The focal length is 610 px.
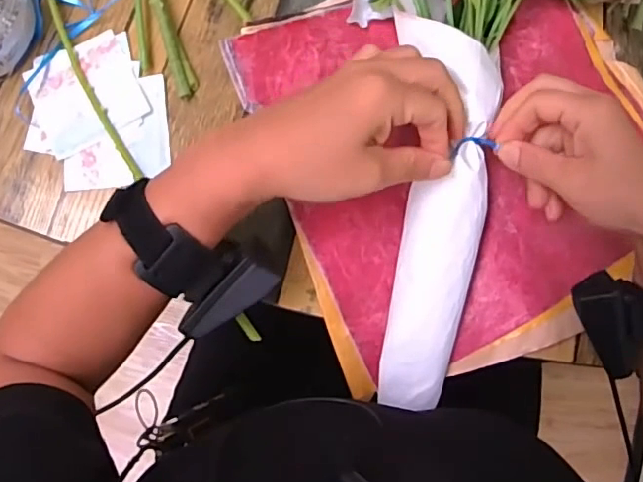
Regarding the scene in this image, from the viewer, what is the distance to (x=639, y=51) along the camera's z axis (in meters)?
0.448

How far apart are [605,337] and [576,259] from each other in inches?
3.02

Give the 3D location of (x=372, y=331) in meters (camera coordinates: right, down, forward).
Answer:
(0.033, 0.060, 0.396)

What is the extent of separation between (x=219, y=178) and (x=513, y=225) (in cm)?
21.1

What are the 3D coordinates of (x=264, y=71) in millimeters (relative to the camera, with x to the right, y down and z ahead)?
(-40, -117, 408)

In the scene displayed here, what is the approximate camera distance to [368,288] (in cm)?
39.7

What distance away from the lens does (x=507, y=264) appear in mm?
402

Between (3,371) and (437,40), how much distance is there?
31.4 centimetres

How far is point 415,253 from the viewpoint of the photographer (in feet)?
1.214

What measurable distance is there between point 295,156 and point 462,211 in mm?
118

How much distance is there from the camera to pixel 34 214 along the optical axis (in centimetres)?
40.0

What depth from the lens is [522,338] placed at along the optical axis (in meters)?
0.396

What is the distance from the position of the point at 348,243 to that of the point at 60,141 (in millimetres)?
216

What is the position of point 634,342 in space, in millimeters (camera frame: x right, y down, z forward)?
(193, 72, 343)

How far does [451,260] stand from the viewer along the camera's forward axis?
0.366 metres

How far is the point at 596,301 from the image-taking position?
34.1cm

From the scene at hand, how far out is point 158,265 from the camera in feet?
1.000
